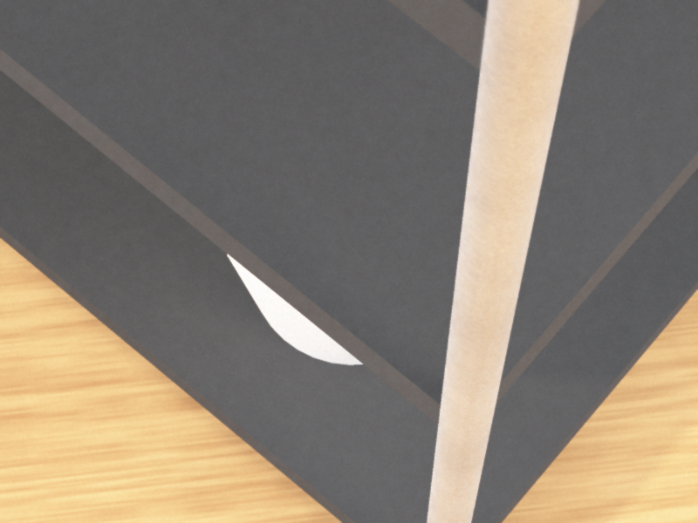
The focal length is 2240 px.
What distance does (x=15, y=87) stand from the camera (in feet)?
2.159

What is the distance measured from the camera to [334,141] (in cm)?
45.9

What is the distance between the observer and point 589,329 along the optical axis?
2.076 feet

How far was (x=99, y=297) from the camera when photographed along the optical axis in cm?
63.7

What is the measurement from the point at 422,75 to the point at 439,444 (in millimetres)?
77

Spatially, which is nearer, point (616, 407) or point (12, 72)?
point (12, 72)

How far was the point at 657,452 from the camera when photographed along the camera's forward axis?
2.091ft

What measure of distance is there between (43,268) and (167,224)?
1.54 inches

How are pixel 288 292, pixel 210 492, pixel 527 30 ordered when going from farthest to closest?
pixel 210 492 > pixel 288 292 > pixel 527 30

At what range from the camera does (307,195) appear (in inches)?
17.92

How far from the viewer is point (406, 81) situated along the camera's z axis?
1.519 feet

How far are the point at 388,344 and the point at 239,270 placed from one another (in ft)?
0.425

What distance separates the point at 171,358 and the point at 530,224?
1.055 feet

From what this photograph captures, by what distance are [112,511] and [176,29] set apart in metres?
0.207

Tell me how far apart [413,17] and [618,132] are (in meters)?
0.178

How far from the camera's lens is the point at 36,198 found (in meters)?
0.647

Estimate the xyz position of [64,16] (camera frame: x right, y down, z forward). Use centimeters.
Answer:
(-5.9, -5.1, 46.8)

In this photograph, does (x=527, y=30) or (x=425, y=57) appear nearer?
(x=527, y=30)

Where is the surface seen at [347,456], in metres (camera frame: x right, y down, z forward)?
(0.000, 0.054, 0.622)

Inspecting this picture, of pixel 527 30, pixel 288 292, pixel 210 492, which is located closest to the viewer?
pixel 527 30

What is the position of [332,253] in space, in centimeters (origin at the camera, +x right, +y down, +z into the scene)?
(-0.3, -0.2, 45.1)

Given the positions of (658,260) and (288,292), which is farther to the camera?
(658,260)

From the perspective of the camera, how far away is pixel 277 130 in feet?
1.508
